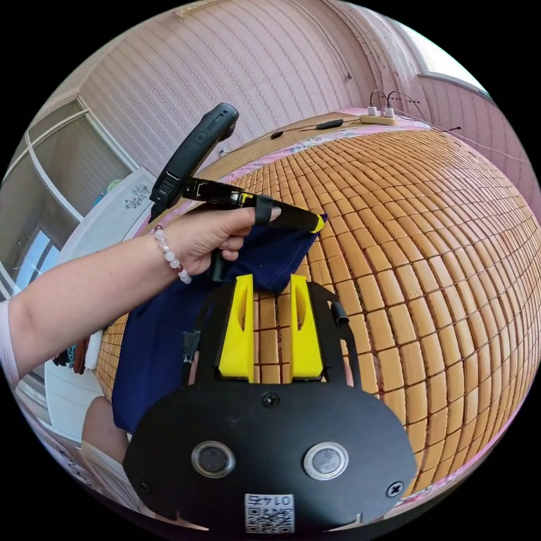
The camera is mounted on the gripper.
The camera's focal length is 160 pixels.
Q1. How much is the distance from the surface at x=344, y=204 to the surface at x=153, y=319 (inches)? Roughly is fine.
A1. 19 in

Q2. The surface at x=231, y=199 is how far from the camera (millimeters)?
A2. 156 mm

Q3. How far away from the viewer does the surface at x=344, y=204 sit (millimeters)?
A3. 251 mm

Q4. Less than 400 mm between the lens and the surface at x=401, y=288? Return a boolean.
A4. true

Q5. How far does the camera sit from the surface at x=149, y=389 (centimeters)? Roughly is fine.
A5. 21 cm

